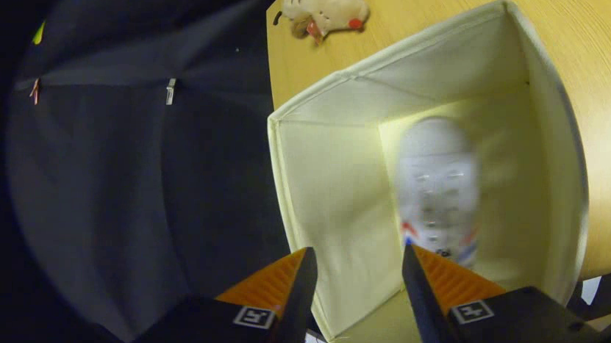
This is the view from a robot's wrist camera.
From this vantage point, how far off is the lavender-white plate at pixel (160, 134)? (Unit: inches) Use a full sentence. I don't see the lavender-white plate anywhere in the frame.
Find the open storage box. Give the pixel, then the depth in inches. (323, 175), 9.1 in
